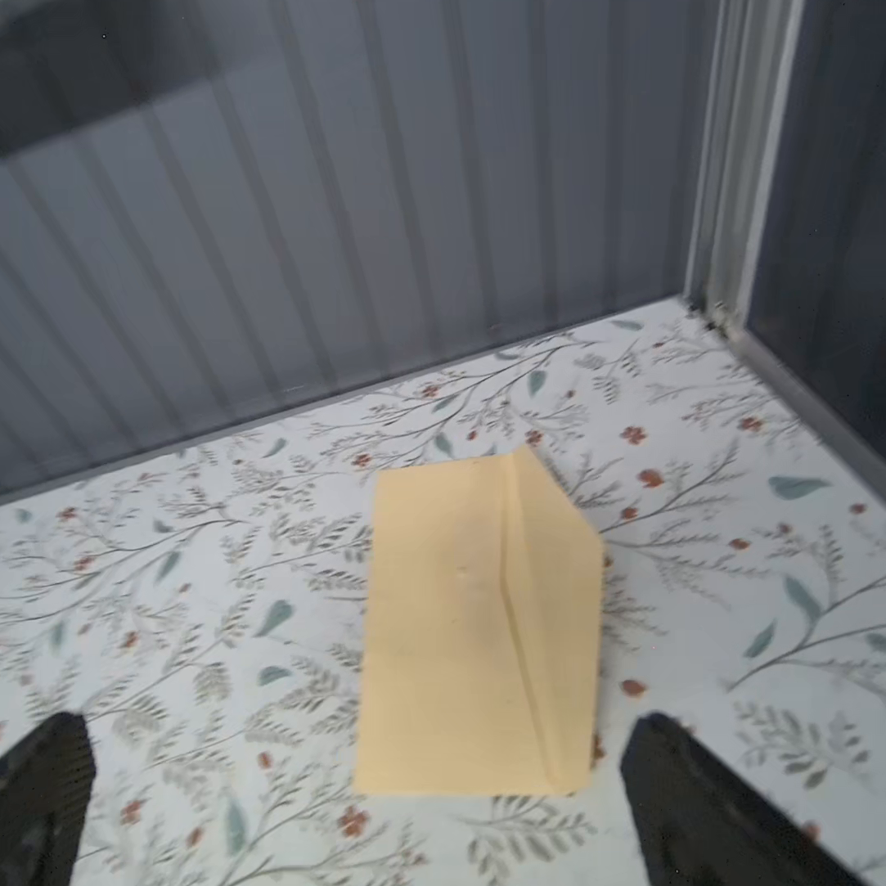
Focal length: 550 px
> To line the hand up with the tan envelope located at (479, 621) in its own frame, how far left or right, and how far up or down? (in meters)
You'd move 0.077 meters to the right and 0.167 meters down.
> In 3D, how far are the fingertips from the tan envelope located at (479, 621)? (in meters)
Around 0.266 meters, I'd say.
